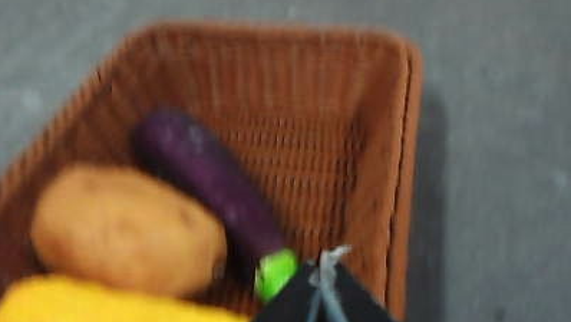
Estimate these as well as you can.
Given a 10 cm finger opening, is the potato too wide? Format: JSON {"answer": false}
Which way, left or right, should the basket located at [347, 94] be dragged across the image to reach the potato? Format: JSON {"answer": "left"}
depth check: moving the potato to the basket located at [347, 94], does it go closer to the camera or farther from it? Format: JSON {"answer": "farther"}
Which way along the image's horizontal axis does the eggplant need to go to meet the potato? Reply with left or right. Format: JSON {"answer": "left"}
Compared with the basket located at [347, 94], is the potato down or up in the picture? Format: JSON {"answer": "down"}
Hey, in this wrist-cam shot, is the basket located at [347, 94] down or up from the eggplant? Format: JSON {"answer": "up"}
